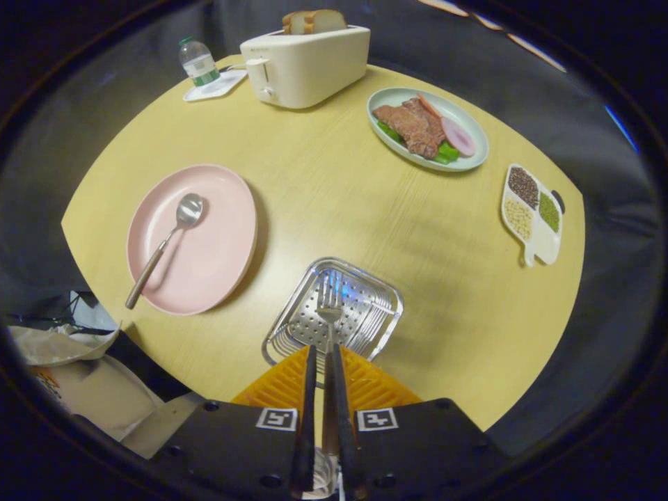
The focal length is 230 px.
What is the true 3D distance from the spoon located at (170, 236) to the spot at pixel (172, 371)? No need to be exact. Tell me briefly. -> Around 24 centimeters.
Estimate the distance between the camera and the spoon located at (170, 236). No need to be exact. Tell me briefly. -> The depth is 25 centimeters.
Could you estimate how far the pink plate located at (216, 264) is from the camera? No need to be exact. Tell me briefly. -> Approximately 25 centimeters.
What's the distance between the spot at pixel (357, 111) and the pink plate located at (216, 264)? No need to be exact. Tell me briefly. -> Around 33 centimeters, point to point.
the spot at pixel (172, 371) vs the spot at pixel (492, 122), which is further away
Tell me briefly. -> The spot at pixel (492, 122) is further.
Guess how far the spot at pixel (359, 266) is from the lens. No need to be exact. Tell me briefly. -> It's 26 centimeters away.
does the spot at pixel (382, 387) sit further than 7 centimeters away from the lens
Write 1 for yes and 0 for no. -> 1
Please tell me the depth of the spot at pixel (357, 111) as seen from the camera. No need to be exact. Tell me briefly. -> Its depth is about 30 centimeters.
